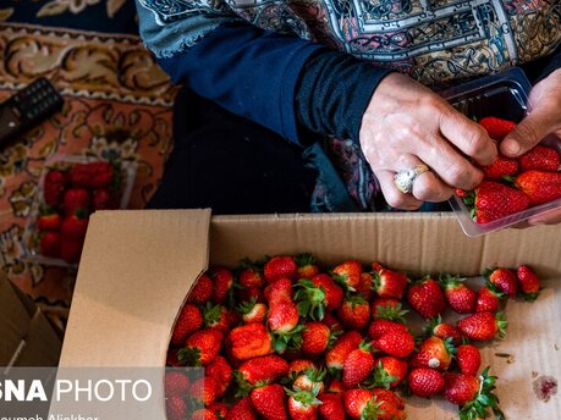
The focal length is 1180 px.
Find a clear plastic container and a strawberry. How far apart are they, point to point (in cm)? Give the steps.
Clear plastic container: pixel (515, 110), depth: about 97.0 cm
Strawberry: pixel (495, 202), depth: about 88.7 cm
Difference in the image plane: about 8.4 cm
Depth difference = 97.0 - 88.7 = 8.3 cm
Distance = sqrt(difference in the image plane^2 + depth difference^2) = sqrt(8.4^2 + 8.3^2) = 11.8 cm
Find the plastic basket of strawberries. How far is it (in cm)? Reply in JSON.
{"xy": [510, 173], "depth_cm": 89.6}
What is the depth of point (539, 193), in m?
0.897
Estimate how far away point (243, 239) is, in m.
0.984
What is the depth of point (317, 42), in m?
0.985
